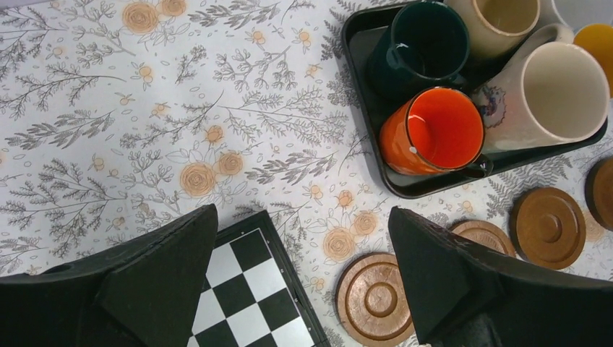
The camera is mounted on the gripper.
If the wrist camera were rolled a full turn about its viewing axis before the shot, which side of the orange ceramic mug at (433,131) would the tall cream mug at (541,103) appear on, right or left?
Right.
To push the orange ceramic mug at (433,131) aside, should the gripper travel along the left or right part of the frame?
Right.
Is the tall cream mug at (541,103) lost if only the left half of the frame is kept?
Yes.
